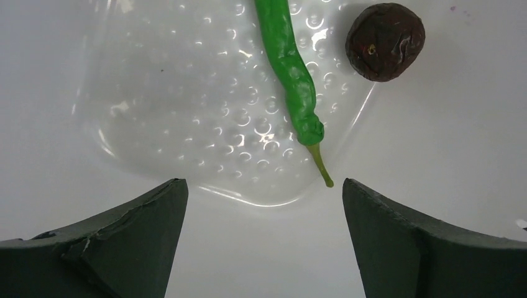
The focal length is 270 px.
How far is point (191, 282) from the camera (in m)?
0.29
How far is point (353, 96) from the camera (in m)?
0.23
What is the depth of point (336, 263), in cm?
31.7
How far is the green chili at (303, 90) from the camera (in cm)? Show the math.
Actual size ≈ 2.2 cm
Opposite edges: (286, 95), (314, 87)
Size in pixels = sqrt((314 - 286)^2 + (95 - 87)^2) = 29 px
Depth = focal length * actual size / size in pixels = 270 * 2.2 / 29 = 20.5 cm
